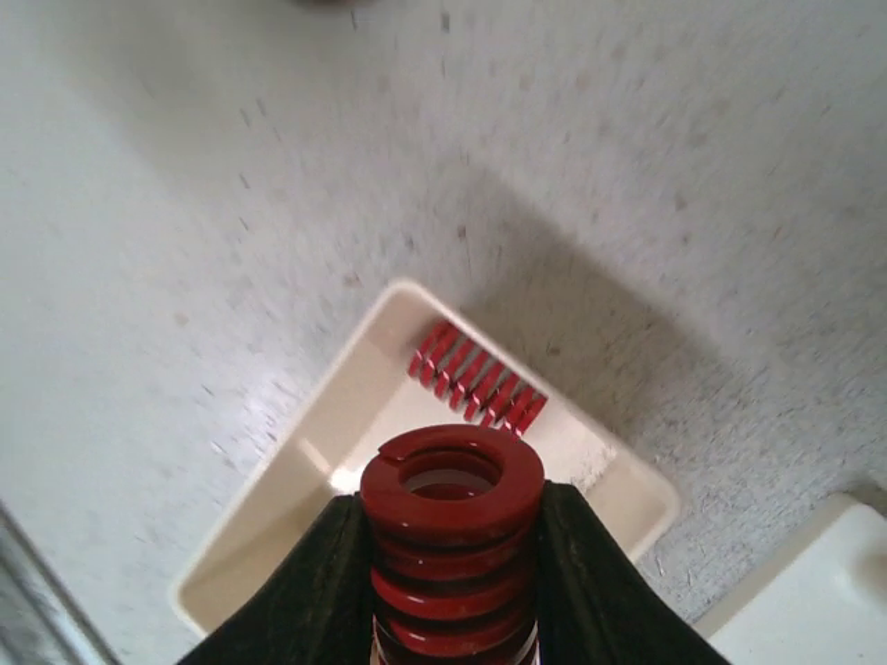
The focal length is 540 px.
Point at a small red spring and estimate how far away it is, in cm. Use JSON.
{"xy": [481, 615], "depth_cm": 8.6}
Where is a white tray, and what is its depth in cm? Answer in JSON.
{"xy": [367, 401], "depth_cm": 23.8}
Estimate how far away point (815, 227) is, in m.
0.205
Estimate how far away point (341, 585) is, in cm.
7.2
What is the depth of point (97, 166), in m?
0.271
